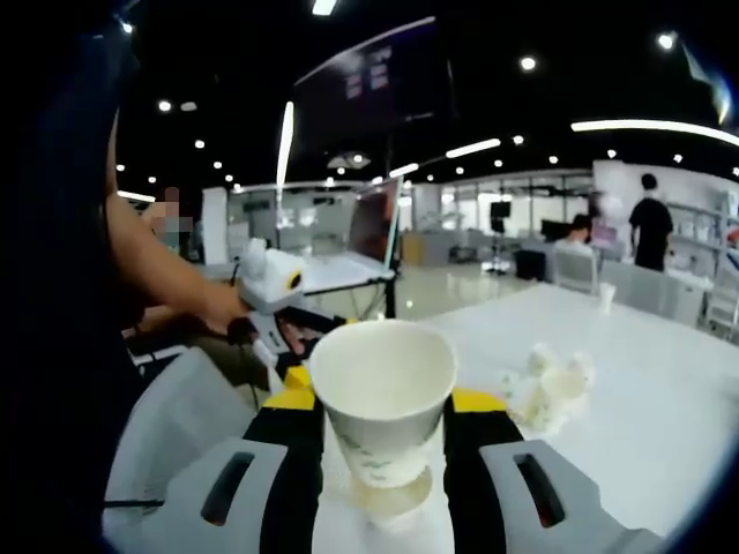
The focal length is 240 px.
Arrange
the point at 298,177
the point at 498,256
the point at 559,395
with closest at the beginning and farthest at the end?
the point at 559,395 < the point at 498,256 < the point at 298,177

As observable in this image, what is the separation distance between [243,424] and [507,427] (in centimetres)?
31.2

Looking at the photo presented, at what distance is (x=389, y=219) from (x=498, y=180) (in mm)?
5307

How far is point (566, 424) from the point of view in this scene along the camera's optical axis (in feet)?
0.80

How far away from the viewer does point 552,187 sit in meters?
4.09

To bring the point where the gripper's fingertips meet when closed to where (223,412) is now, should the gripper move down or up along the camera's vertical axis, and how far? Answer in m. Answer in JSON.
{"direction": "down", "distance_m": 0.104}

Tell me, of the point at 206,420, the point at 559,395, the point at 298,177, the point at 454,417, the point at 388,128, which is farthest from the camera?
the point at 298,177

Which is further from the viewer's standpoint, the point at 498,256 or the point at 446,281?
the point at 498,256

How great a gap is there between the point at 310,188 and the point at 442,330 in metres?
5.79

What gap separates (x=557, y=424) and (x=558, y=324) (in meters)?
0.45

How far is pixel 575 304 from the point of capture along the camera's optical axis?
71.8cm

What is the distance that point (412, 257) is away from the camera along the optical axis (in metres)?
5.38

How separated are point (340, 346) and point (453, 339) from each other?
511 millimetres

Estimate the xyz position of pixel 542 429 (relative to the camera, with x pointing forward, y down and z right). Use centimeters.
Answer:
(24.4, 21.2, 22.9)

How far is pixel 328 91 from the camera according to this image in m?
0.59

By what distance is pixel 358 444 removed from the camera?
0.09m

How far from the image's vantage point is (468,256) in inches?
203.61

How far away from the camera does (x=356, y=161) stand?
5129 millimetres

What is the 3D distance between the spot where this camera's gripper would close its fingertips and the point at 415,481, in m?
0.11

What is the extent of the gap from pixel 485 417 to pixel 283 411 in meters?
0.08

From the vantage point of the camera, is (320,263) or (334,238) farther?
(334,238)

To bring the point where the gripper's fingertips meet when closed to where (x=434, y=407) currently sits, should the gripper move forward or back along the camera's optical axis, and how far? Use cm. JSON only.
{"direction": "back", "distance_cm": 4.7}

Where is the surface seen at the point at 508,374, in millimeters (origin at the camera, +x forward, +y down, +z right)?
(323, 144, 198)

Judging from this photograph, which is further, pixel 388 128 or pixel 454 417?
pixel 388 128

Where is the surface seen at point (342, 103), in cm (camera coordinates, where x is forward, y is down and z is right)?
(58.2, -53.0, -11.4)

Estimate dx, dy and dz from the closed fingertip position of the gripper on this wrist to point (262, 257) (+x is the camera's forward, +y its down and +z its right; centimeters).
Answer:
(13.5, -8.3, -14.9)

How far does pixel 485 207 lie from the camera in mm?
4936
